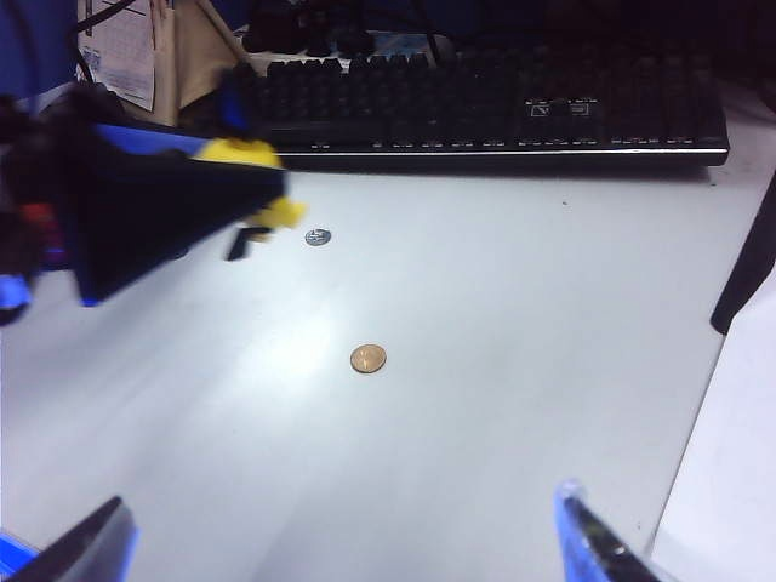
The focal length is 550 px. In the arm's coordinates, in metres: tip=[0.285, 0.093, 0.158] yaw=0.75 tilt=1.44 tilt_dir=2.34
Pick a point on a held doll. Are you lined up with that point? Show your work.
Held doll: pixel (244, 150)
Where the gripper would land if it went straight down: below the picture
Error right in the picture ≈ -0.053 m
Error up in the picture ≈ 0.151 m
Picture right, in the arm's axes = (cos(yaw), sin(yaw)) = (cos(0.75), sin(0.75)) = (0.732, 0.682)
Picture up, in the arm's axes = (-sin(yaw), cos(yaw)) = (-0.682, 0.732)
Move = error right * picture right + error up * picture up = -0.053 * (0.732, 0.682) + 0.151 * (-0.682, 0.732) = (-0.142, 0.074) m
Target = tip + move = (0.285, 0.093) + (-0.142, 0.074) = (0.143, 0.167) m
Length of the move = sqrt((-0.142)^2 + 0.074^2) = 0.160 m
Lined up (within 0.02 m)? 0.160 >= 0.02, so no
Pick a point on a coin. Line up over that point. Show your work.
Coin: pixel (366, 359)
Where the gripper would land if it went straight down: below the picture
Error right in the picture ≈ -0.026 m
Error up in the picture ≈ 0.161 m
Picture right, in the arm's axes = (cos(yaw), sin(yaw)) = (cos(0.75), sin(0.75)) = (0.732, 0.682)
Picture up, in the arm's axes = (-sin(yaw), cos(yaw)) = (-0.682, 0.732)
Move = error right * picture right + error up * picture up = -0.026 * (0.732, 0.682) + 0.161 * (-0.682, 0.732) = (-0.129, 0.100) m
Target = tip + move = (0.285, 0.093) + (-0.129, 0.100) = (0.156, 0.193) m
Length of the move = sqrt((-0.129)^2 + 0.100^2) = 0.163 m
Lined up to begin with (within 0.02 m)? 0.163 >= 0.02, so no
